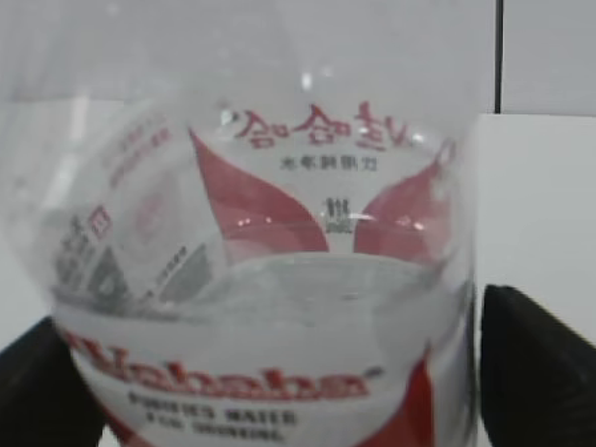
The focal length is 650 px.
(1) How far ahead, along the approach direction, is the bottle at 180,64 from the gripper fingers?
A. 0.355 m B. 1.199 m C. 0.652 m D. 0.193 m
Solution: A
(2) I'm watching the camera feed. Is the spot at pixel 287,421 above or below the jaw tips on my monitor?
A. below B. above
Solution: A
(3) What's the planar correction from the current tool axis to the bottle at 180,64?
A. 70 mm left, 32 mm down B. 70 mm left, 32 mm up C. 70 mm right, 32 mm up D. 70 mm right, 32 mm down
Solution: A
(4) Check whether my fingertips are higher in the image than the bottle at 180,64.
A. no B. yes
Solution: A
